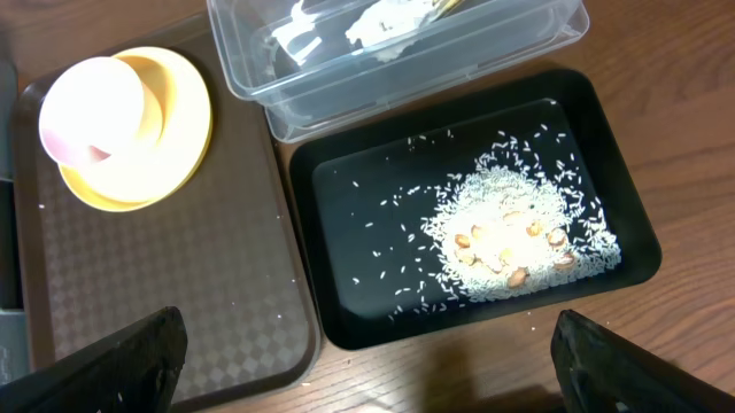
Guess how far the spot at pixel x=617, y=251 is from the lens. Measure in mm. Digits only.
313

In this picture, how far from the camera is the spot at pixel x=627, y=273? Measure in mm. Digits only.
304

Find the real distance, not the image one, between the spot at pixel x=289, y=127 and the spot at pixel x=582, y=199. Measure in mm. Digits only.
282

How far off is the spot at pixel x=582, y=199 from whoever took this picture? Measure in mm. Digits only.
324

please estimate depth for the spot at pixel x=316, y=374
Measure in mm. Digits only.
338

